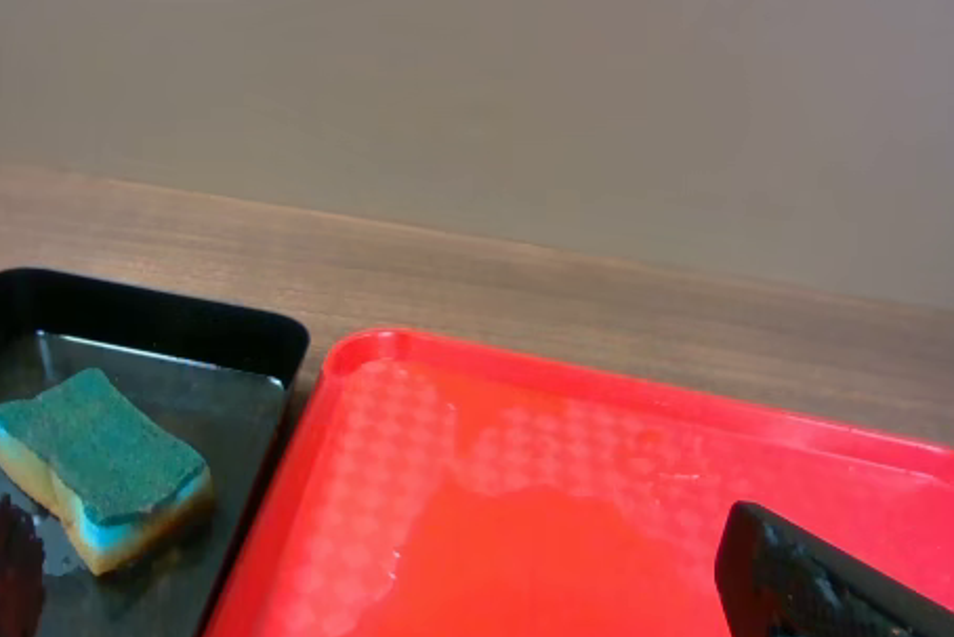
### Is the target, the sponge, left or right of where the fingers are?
Left, judging by the image.

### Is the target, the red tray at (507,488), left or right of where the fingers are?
Right, judging by the image.

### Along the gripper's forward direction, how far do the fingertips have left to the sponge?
Looks like 152 millimeters.

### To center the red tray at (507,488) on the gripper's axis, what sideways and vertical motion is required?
Shift 64 millimeters right and 164 millimeters down.

